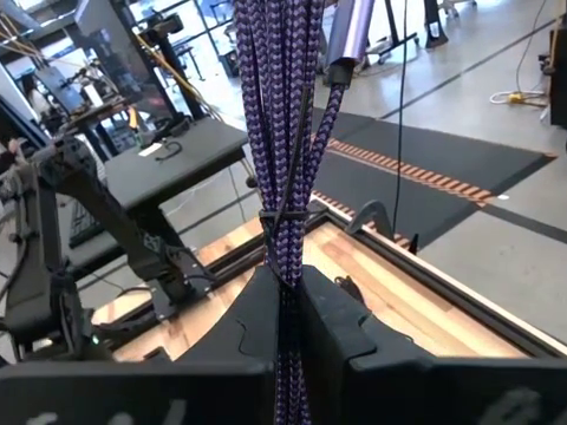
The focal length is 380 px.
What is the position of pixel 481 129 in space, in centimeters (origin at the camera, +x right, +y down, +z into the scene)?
(138.4, -58.6, 282.3)

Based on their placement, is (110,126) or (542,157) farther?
(110,126)

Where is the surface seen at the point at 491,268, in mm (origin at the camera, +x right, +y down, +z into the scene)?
(927, 251, 1791)

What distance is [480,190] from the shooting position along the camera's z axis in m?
2.26

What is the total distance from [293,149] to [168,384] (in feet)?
0.23

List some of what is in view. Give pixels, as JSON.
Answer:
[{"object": "purple cable", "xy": [282, 141]}]

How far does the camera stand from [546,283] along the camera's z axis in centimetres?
164.1

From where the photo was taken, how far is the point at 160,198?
3.499ft

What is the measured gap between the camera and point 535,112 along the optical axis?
2.75 meters

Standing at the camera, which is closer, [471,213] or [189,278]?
[189,278]

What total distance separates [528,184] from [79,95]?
12.203 feet

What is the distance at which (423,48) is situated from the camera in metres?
4.80

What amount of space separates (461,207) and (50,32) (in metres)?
5.54

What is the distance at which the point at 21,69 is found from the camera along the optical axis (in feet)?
16.19

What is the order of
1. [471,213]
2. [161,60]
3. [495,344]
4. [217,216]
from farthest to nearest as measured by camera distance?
[217,216]
[471,213]
[161,60]
[495,344]

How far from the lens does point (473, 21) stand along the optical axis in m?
4.97

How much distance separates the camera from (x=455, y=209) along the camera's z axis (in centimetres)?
219.4

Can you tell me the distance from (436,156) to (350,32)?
9.242 ft
